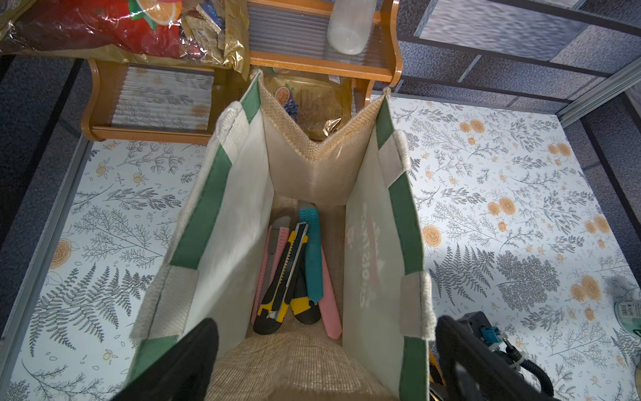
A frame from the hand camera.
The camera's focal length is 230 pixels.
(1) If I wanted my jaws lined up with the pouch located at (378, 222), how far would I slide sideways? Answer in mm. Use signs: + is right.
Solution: +57
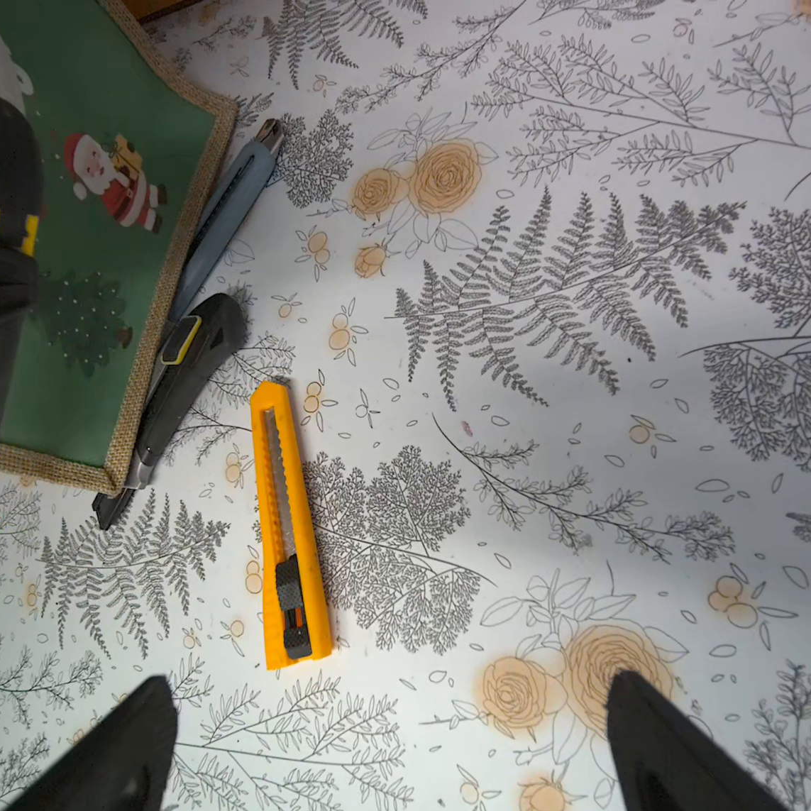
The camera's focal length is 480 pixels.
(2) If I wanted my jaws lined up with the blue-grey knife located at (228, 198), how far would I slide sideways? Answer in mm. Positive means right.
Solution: -101
